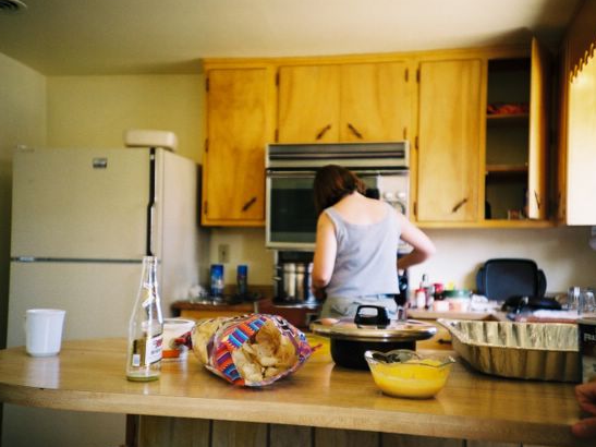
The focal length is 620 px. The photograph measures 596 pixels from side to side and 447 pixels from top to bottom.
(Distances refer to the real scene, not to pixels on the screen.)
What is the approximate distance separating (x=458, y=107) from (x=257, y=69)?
1169 millimetres

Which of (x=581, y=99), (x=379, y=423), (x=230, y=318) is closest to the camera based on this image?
(x=379, y=423)

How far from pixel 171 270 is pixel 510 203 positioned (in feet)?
6.52

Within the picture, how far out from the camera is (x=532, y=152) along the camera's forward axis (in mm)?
3068

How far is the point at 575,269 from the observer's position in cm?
354

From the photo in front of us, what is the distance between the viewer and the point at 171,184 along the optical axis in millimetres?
3389

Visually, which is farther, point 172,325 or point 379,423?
point 172,325

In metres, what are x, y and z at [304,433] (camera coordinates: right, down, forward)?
(0.01, 0.48, 1.43)

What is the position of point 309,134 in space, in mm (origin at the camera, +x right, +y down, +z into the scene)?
(68, -508, 3556)

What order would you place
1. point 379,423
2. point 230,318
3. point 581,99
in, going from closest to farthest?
point 379,423 < point 230,318 < point 581,99

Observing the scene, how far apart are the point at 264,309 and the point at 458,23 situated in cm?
178

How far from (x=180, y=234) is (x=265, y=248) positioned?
0.55 meters

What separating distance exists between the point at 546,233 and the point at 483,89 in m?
0.92

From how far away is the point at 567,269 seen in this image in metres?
3.55

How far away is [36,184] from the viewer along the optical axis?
10.9 feet

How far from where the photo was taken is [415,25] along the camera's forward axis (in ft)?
10.2

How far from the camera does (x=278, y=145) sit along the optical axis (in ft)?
11.4

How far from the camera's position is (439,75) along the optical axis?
3425 millimetres

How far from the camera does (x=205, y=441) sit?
149cm

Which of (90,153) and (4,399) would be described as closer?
(4,399)

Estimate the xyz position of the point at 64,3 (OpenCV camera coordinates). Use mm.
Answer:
(-1093, -1029, 2913)

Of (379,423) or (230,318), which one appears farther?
(230,318)

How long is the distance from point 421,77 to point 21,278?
2432 millimetres
